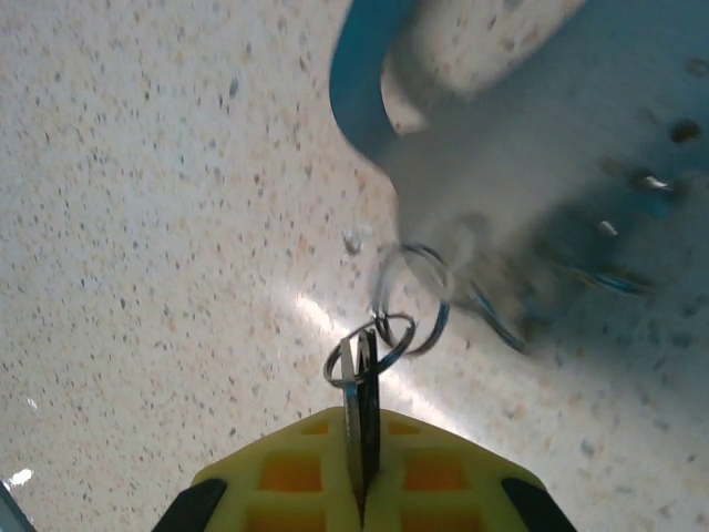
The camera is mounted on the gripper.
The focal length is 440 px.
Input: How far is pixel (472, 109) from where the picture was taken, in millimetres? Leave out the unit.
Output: 106
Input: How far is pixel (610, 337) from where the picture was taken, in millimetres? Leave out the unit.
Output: 101
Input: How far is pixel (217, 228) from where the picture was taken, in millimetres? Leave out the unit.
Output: 151
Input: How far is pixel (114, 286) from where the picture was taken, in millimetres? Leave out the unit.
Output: 184
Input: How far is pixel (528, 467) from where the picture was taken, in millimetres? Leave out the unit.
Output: 116
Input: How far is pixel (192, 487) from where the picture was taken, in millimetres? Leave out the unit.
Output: 62
